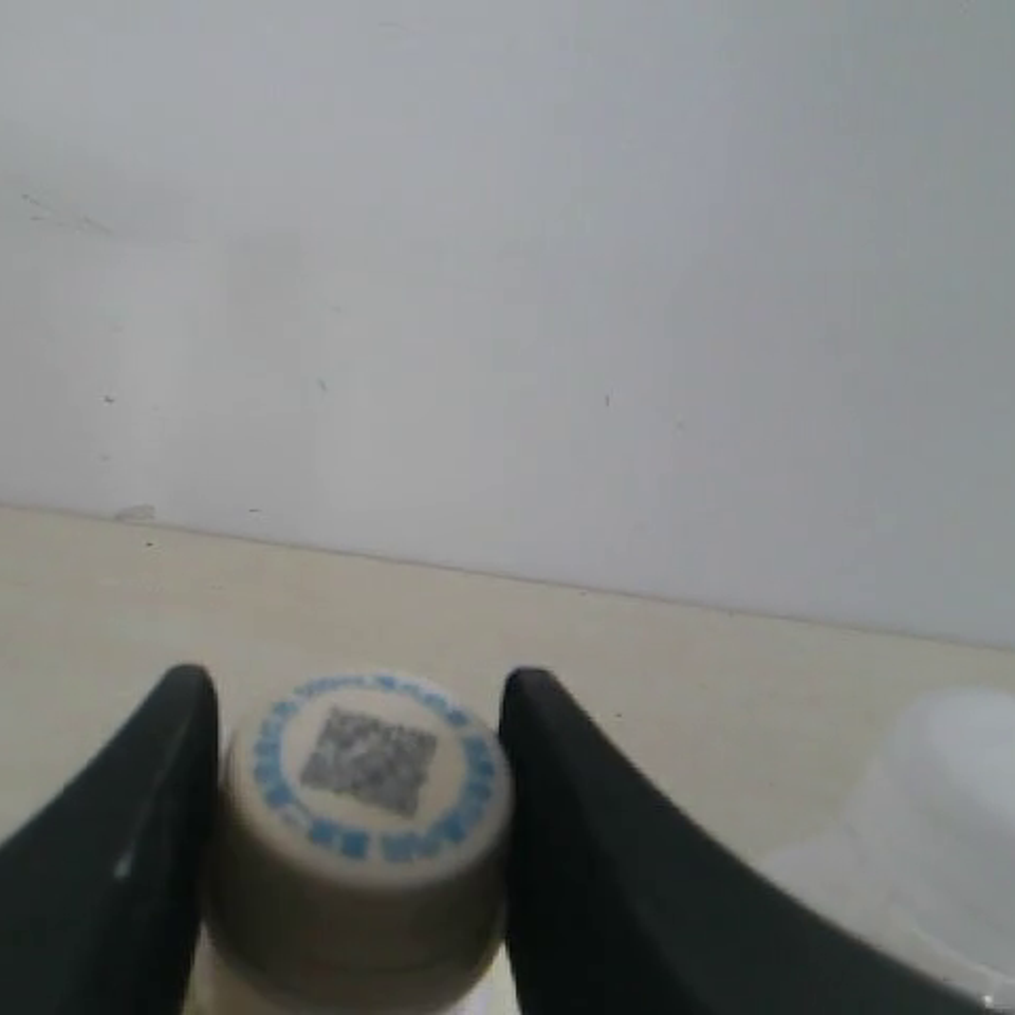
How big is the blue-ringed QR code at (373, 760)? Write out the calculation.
Physical size ≈ 1.1 cm
Opposite edges: (317, 743), (426, 777)
Apparent size = √((426 − 317)² + (777 − 743)²) = 114 px
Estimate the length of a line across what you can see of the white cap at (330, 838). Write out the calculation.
Physical size ≈ 2.7 cm
Opposite edges: (218, 828), (502, 855)
Apparent size = √((502 − 218)² + (855 − 828)²) = 285 px
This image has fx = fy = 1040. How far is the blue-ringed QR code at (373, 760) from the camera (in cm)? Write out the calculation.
Depth = focal length × physical size ÷ apparent size = 1040 × 1.1 ÷ 114 = 10.0 cm
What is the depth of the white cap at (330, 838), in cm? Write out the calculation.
Depth = focal length × physical size ÷ apparent size = 1040 × 2.7 ÷ 285 = 9.9 cm
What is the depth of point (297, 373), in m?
0.460
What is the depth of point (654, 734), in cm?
42.3
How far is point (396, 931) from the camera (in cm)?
9.3
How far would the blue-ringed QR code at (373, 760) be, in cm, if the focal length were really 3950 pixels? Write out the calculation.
Depth = focal length × physical size ÷ apparent size = 3950 × 1.1 ÷ 114 = 38.1 cm
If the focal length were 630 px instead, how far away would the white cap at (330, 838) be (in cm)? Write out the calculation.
Depth = focal length × physical size ÷ apparent size = 630 × 2.7 ÷ 285 = 6.0 cm
